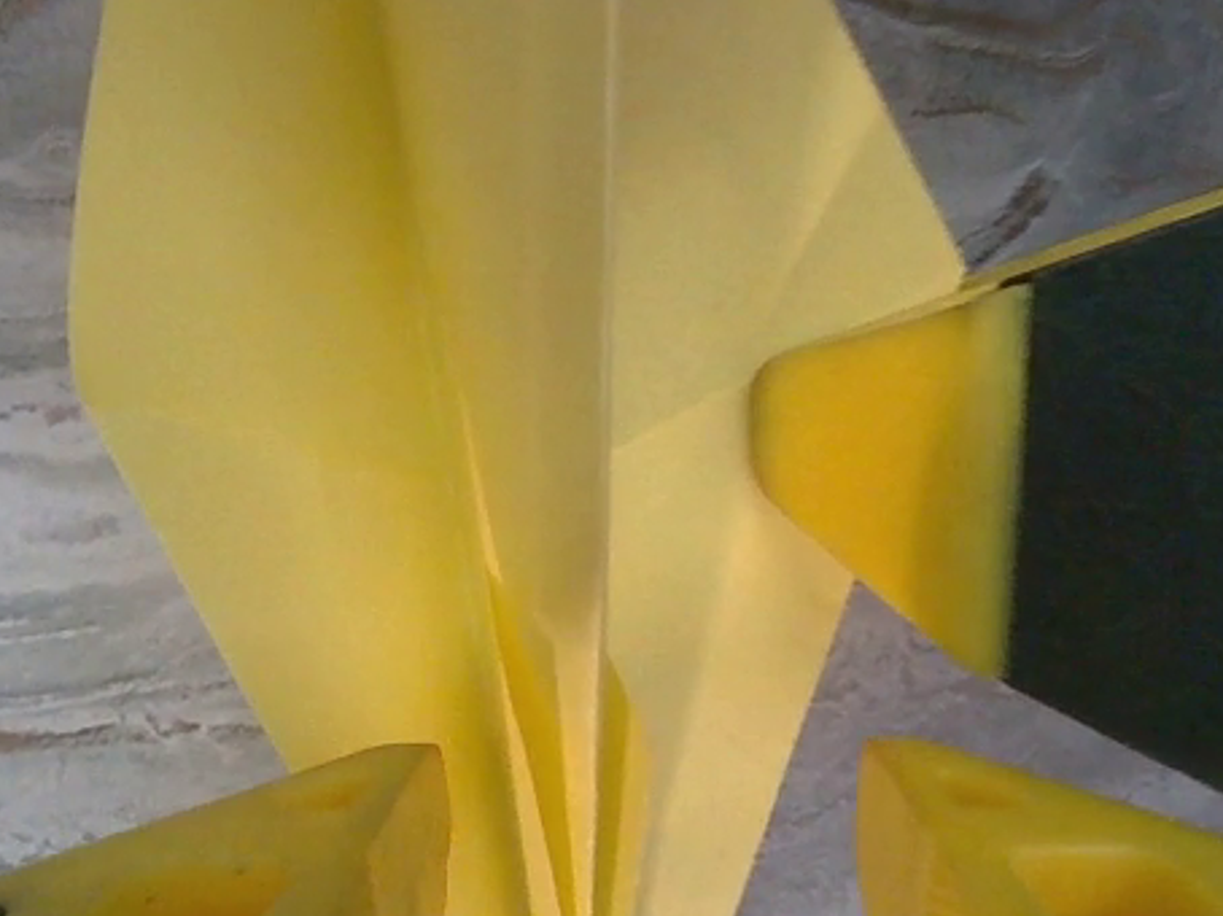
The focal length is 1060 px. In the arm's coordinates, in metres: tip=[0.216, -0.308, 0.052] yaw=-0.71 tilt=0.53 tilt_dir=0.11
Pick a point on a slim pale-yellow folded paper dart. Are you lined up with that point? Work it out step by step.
Slim pale-yellow folded paper dart: pixel (486, 295)
Going straight down, the gripper lands at: (557, 702)
Offset right in the picture ≈ -0.006 m
Offset up in the picture ≈ 0.046 m
Picture right, in the arm's axes = (cos(yaw), sin(yaw)) = (cos(-0.71), sin(-0.71)) = (0.758, -0.652)
Picture up, in the arm's axes = (-sin(yaw), cos(yaw)) = (0.652, 0.758)
Move = offset right × picture right + offset up × picture up = -0.006 × (0.758, -0.652) + 0.046 × (0.652, 0.758) = (0.025, 0.039) m
Target = tip + move = (0.216, -0.308) + (0.025, 0.039) = (0.241, -0.269) m
Distance to move = √(0.025² + 0.039²) = 0.046 m
Lined up (within 0.02 m)? 0.046 ≥ 0.02, so no
